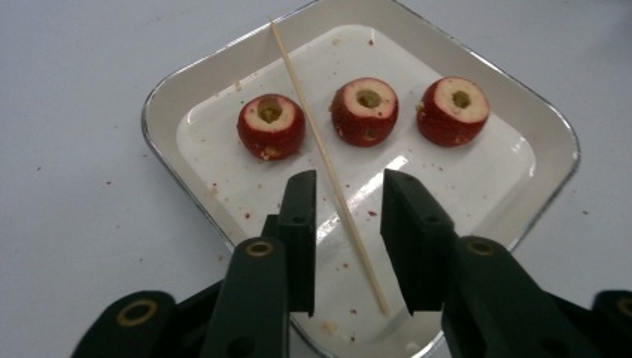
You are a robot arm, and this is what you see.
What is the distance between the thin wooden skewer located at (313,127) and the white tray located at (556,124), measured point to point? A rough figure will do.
11 cm

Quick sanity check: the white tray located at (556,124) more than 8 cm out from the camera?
yes

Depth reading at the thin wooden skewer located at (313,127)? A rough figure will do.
15 cm

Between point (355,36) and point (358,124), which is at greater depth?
point (355,36)

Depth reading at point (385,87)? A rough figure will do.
14 cm

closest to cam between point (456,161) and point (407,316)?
point (407,316)

